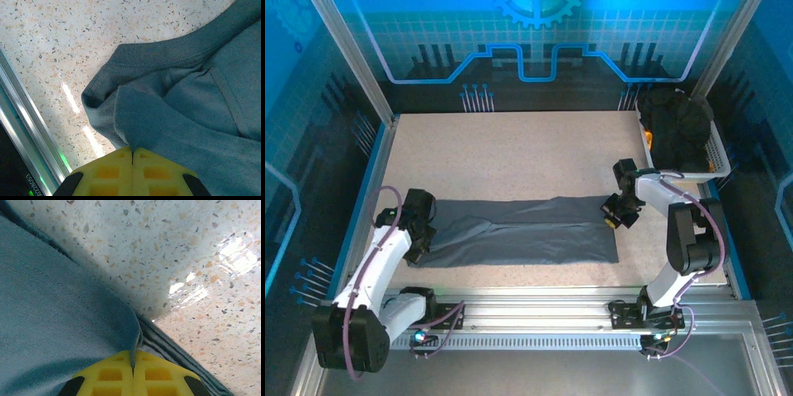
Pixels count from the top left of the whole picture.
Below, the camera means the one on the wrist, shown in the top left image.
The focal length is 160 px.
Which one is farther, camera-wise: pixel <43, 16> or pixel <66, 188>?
Checking pixel <43, 16> against pixel <66, 188>, the farther from the camera turns out to be pixel <43, 16>.

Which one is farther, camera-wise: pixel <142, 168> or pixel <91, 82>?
Checking pixel <142, 168> against pixel <91, 82>, the farther from the camera turns out to be pixel <91, 82>.

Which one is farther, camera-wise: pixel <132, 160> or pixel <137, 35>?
Checking pixel <132, 160> against pixel <137, 35>, the farther from the camera turns out to be pixel <137, 35>.

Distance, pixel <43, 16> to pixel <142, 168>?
As the crow flies, pixel <43, 16> to pixel <142, 168> is 6.8 inches.

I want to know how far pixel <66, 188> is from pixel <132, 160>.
The estimated distance from pixel <132, 160> to pixel <66, 188> is 1.2 inches.

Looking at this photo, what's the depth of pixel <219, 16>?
Relative to the camera, pixel <219, 16> sits at a depth of 6.2 inches.

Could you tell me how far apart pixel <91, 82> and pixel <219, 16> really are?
The straight-line distance between pixel <91, 82> and pixel <219, 16> is 5.7 inches.

